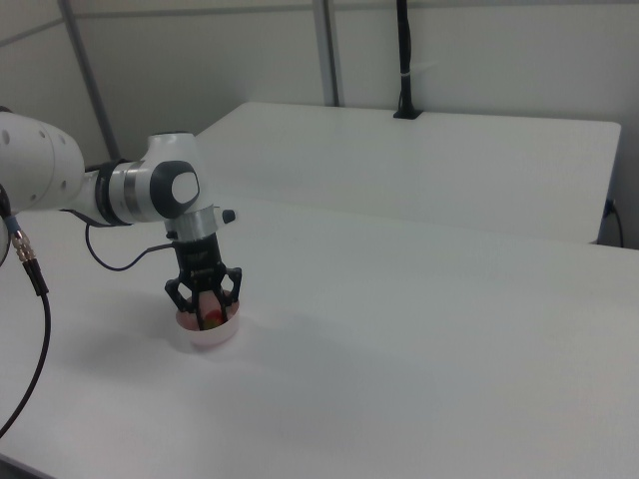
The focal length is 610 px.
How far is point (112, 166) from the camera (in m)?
0.949
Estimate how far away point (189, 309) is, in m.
1.091
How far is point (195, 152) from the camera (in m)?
1.004
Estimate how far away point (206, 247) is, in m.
1.039
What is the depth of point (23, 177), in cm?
65.5
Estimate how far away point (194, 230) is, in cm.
101.5
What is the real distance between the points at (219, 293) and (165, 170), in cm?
26.5
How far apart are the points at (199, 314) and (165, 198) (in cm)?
26.9
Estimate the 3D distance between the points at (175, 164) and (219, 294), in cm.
25.9
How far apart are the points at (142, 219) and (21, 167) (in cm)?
29.3
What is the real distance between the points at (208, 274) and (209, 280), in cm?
1.2
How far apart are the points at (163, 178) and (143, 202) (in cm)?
4.6
